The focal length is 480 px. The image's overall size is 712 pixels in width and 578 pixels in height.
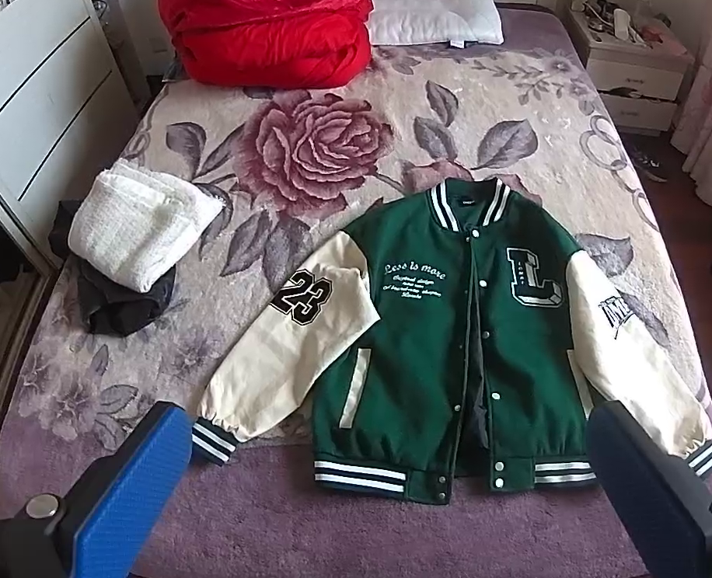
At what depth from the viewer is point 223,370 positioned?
82.9cm

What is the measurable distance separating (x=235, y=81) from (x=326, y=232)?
0.641 m

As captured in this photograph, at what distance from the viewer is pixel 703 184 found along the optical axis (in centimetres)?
146.3

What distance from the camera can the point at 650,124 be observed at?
1.654 meters

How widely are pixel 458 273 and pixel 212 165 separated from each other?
69.7cm

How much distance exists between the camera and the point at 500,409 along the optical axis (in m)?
0.721

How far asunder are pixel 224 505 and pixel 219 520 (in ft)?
0.087

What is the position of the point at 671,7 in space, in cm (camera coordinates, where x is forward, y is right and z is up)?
(147.7, 136.7, 122.2)

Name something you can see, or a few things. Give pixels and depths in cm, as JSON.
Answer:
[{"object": "bed", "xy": [307, 521], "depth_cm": 67.5}, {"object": "red quilt", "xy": [268, 8], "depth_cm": 113.6}, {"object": "green varsity jacket", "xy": [447, 335], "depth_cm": 82.4}]

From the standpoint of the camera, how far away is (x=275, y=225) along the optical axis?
1036 mm

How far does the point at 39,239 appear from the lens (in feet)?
4.881

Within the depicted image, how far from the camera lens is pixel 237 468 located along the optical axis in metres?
0.736

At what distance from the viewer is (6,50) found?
111.4 cm

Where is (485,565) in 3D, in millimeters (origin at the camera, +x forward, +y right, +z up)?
(610, 185, -415)

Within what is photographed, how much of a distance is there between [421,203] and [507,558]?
0.717m

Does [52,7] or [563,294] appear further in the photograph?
[52,7]

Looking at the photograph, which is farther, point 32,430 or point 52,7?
point 52,7

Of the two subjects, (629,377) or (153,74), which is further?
(153,74)
